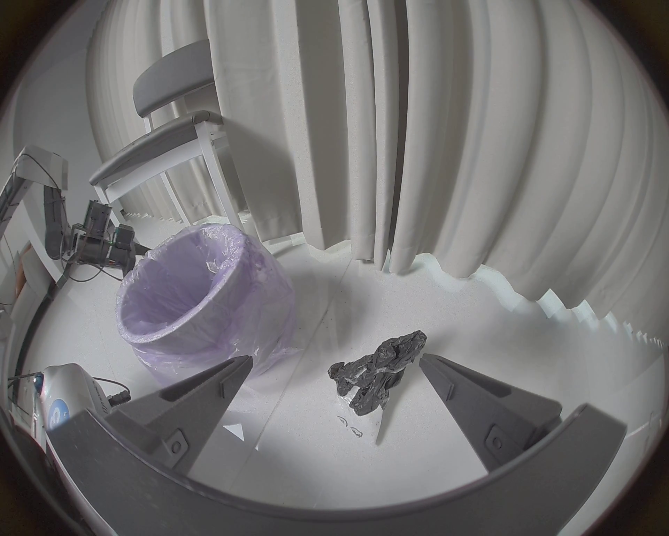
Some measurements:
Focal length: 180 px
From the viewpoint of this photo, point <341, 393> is 9.1 inches away.
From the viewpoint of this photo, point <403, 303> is 16.5 inches away.
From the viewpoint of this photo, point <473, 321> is 14.3 inches away.
